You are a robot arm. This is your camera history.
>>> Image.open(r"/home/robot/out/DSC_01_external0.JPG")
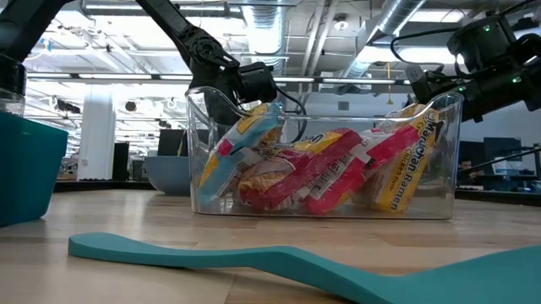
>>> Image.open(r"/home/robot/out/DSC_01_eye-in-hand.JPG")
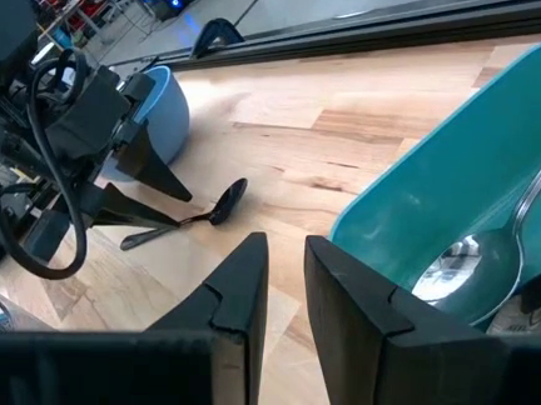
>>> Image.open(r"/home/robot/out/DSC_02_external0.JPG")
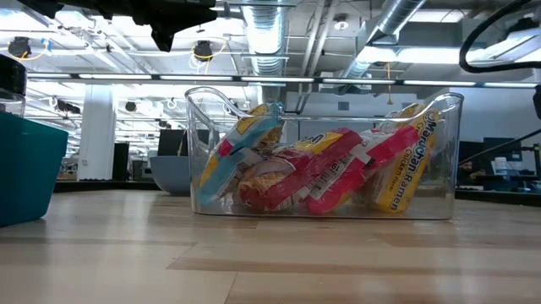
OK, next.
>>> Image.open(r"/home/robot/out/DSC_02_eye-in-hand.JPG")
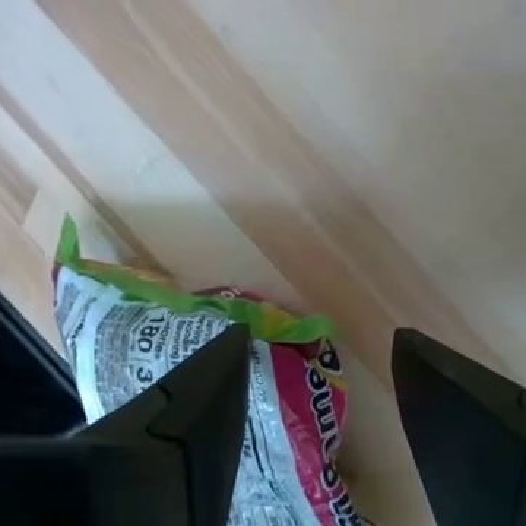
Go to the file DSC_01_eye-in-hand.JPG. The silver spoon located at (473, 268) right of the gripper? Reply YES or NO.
YES.
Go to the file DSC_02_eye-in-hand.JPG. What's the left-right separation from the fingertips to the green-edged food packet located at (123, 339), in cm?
left: 5.3
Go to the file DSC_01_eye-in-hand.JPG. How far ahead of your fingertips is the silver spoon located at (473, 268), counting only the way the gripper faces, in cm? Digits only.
5.1
